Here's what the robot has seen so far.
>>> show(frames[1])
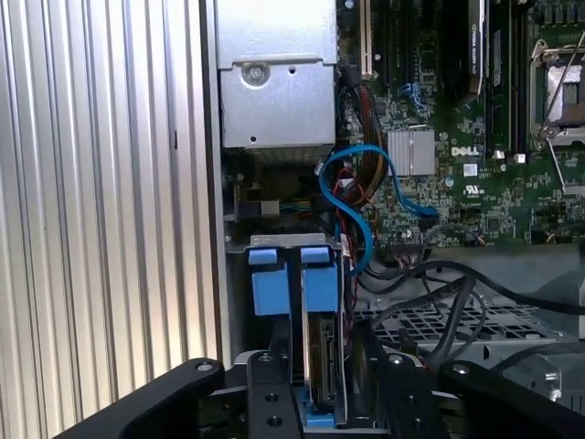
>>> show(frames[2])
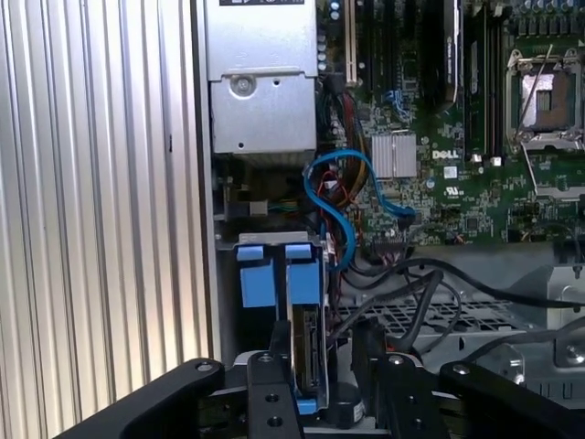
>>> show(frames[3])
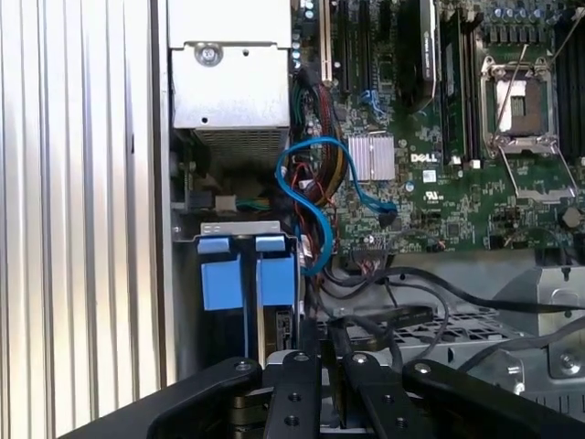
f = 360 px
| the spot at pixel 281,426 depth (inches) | 3.0 |
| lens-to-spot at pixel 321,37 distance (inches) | 13.1 |
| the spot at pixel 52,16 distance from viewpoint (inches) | 13.6 |
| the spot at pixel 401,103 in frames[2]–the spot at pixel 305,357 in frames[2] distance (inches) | 10.2 |
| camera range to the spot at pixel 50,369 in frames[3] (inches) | 13.3 |
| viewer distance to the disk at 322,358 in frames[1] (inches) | 8.9 |
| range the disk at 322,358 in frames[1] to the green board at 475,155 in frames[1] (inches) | 9.8 |
